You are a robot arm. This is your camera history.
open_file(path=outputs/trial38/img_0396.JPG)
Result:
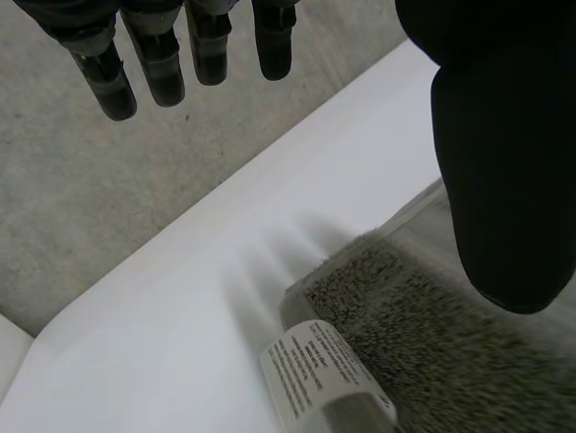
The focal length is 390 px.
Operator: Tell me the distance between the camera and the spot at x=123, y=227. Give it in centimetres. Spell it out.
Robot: Sixty centimetres
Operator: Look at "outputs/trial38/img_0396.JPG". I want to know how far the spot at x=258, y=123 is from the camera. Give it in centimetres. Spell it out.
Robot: Sixty-two centimetres
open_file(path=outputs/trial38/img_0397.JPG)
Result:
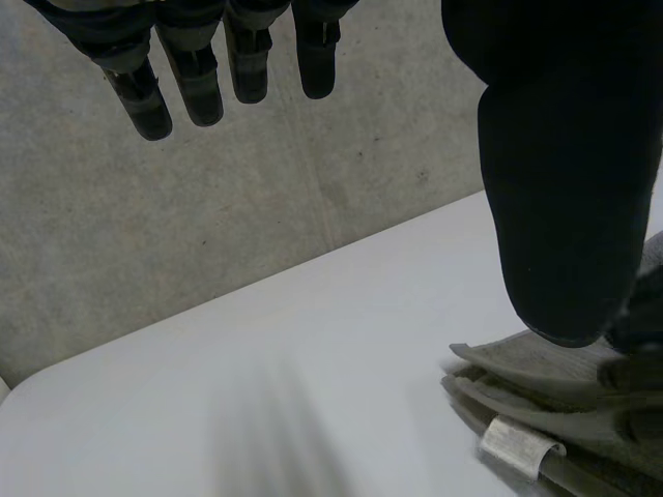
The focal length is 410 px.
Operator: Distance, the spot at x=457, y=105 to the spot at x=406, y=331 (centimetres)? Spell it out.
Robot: Forty-seven centimetres
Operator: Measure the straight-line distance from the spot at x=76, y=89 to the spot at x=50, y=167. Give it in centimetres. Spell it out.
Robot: Twelve centimetres
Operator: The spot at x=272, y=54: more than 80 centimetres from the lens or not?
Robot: No
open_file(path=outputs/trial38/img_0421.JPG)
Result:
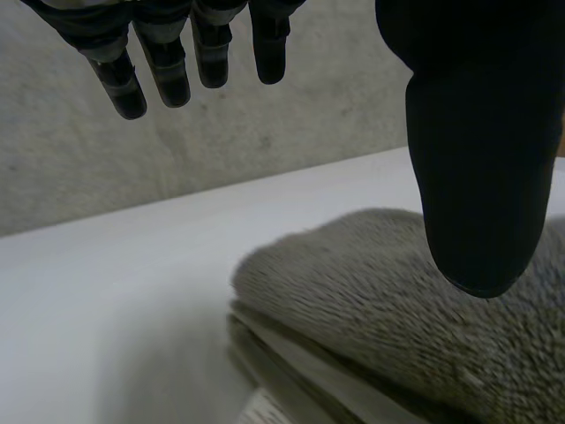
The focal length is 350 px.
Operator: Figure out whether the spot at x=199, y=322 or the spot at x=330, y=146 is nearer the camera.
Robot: The spot at x=199, y=322
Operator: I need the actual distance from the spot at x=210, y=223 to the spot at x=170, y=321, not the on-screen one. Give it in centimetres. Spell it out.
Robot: Twenty-one centimetres
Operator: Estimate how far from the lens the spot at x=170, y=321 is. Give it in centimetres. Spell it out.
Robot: Thirty-five centimetres
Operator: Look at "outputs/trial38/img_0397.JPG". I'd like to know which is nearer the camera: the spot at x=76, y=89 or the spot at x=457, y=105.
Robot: The spot at x=76, y=89
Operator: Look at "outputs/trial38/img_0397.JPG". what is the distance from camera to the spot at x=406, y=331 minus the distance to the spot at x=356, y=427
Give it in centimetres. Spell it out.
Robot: Eleven centimetres
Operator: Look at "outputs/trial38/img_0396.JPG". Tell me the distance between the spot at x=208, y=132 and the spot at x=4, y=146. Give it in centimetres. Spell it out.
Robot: Twenty-eight centimetres
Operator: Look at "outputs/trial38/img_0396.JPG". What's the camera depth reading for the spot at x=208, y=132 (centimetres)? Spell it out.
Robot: Sixty centimetres
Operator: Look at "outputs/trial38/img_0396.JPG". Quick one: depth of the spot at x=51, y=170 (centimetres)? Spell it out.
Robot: Fifty-six centimetres
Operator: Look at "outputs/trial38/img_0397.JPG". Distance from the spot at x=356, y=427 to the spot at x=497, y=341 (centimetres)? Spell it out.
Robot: Twenty centimetres
